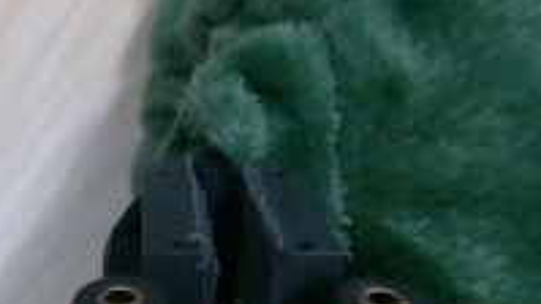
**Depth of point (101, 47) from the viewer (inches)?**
8.6 in

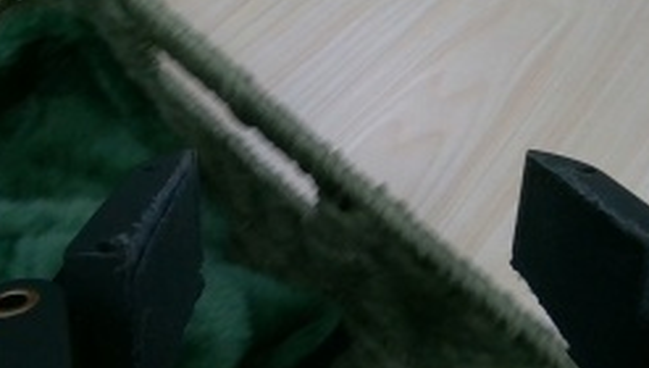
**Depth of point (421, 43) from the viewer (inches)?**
12.3 in

